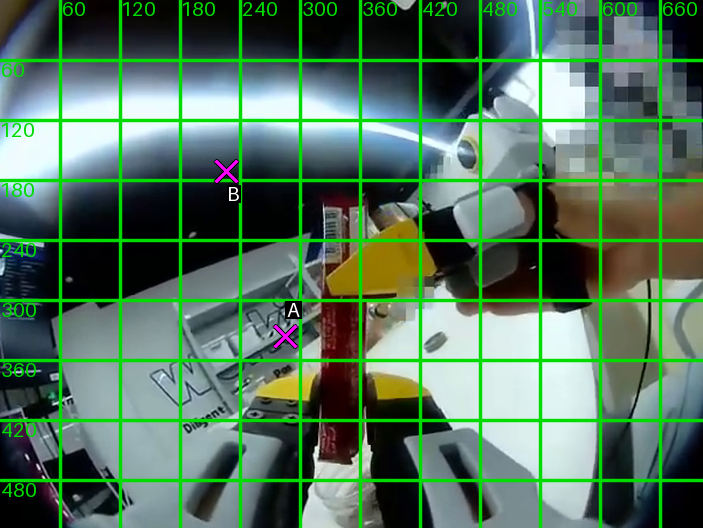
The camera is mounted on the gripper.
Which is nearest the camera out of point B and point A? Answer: point B
